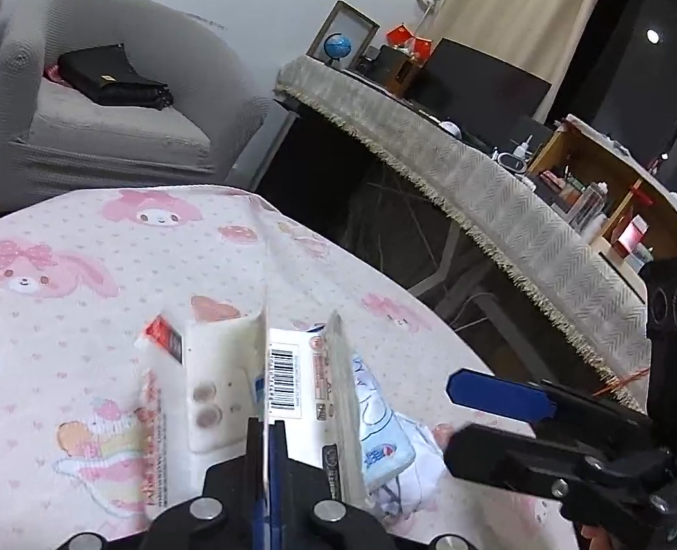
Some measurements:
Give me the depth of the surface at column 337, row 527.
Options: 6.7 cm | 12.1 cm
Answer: 6.7 cm
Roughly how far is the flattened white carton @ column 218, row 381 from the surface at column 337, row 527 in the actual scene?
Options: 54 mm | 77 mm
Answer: 77 mm
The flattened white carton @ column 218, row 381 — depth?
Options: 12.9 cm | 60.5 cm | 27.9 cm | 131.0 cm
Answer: 12.9 cm
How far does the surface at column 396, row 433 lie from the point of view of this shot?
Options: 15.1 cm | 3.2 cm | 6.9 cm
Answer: 15.1 cm
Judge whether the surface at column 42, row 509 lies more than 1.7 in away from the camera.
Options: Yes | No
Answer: Yes
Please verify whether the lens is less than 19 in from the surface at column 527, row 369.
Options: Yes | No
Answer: No
